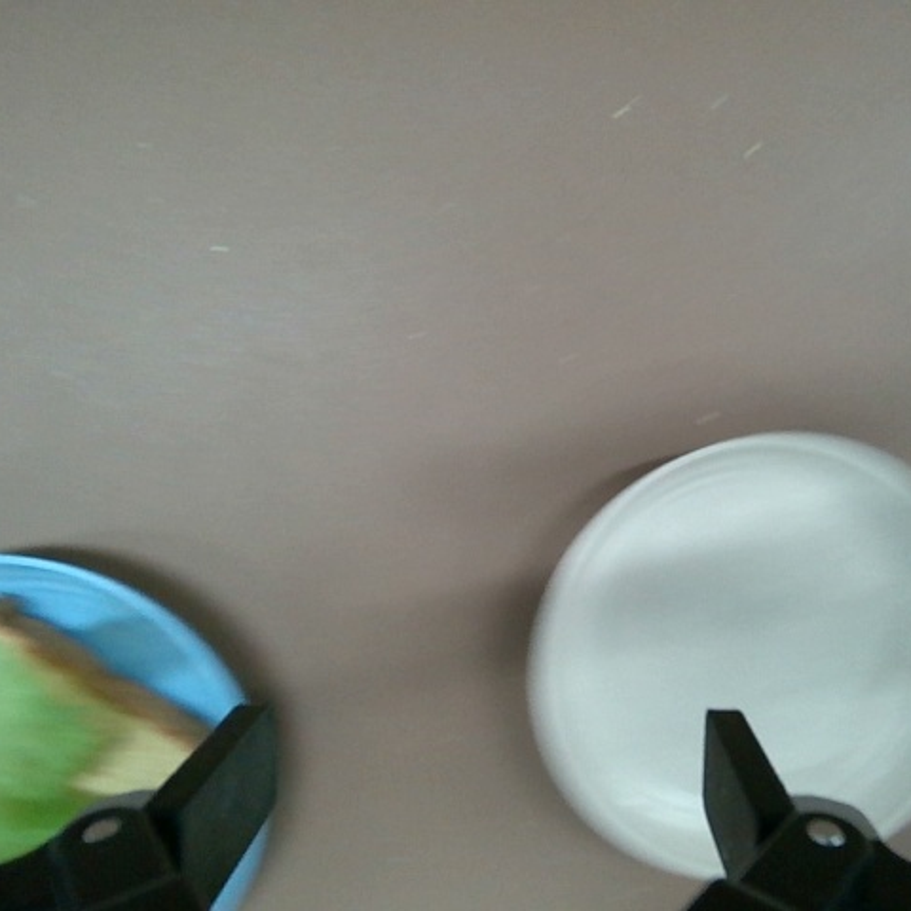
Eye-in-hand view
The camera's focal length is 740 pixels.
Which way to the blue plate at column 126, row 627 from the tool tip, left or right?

left

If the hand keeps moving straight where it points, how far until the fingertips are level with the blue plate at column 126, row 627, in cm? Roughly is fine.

14cm

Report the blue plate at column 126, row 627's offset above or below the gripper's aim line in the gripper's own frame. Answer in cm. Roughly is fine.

down by 3cm

